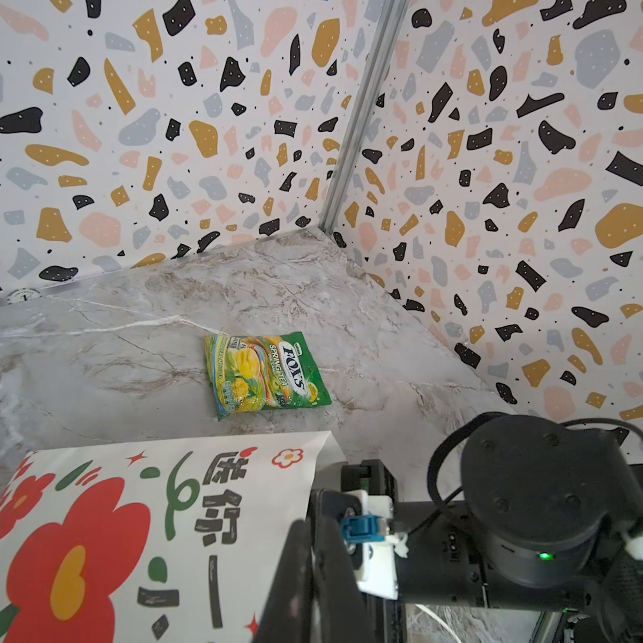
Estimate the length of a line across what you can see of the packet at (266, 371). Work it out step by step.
Real size ≈ 11.0 cm
Opposite edges: (262, 336), (272, 409)
Apparent size = √((272 - 262)² + (409 - 336)²) = 74 px
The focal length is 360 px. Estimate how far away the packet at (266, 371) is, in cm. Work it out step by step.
Depth = focal length · real size / apparent size = 360 · 11.0 / 74 = 53.5 cm
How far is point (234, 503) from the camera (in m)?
0.167
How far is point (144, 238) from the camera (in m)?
0.607
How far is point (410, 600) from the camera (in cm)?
22.8
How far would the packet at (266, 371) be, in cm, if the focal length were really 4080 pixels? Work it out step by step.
Depth = focal length · real size / apparent size = 4080 · 11.0 / 74 = 606.5 cm
